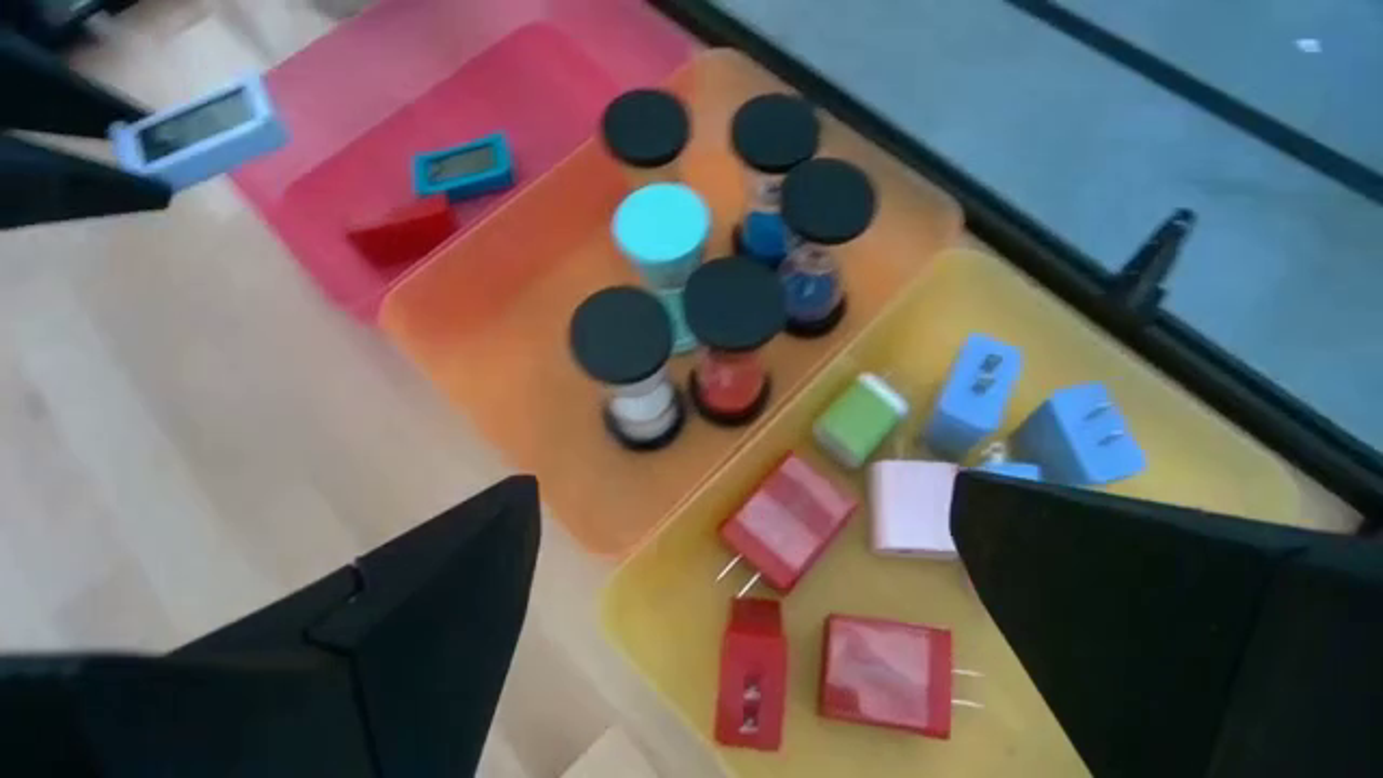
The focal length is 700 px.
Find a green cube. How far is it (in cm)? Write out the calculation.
Location: (858, 416)
Opposite edges: (831, 453), (891, 385)
Apparent span = sqrt((891 - 831)**2 + (453 - 385)**2) = 91 px
Real span ~ 4.6 cm
Distance from the camera = focal length * real span / apparent span = 700 * 4.6 / 91 = 35.4 cm
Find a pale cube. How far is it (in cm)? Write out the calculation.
Location: (915, 508)
Opposite edges: (912, 461), (912, 556)
Apparent span = 556 - 461 = 95 px
Real span ~ 4.6 cm
Distance from the camera = focal length * real span / apparent span = 700 * 4.6 / 95 = 33.9 cm
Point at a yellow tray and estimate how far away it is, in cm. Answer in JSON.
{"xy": [647, 595], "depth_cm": 35.6}
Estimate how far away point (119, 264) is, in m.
0.457
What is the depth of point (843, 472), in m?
0.372
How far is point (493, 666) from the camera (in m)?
0.088
